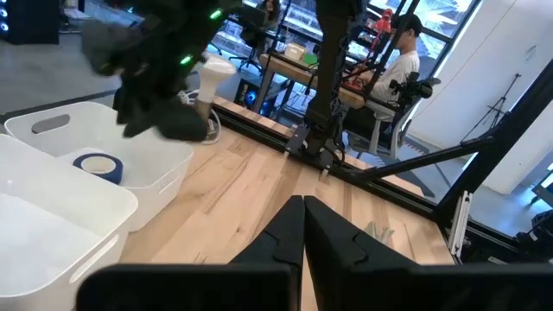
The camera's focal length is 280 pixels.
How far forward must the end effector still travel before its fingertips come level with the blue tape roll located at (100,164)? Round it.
It's 0.28 meters.
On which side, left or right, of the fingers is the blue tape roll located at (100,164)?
Left, no doubt.
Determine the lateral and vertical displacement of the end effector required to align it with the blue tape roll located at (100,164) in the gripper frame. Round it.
Move the gripper 0.27 meters left and 0.09 meters down.
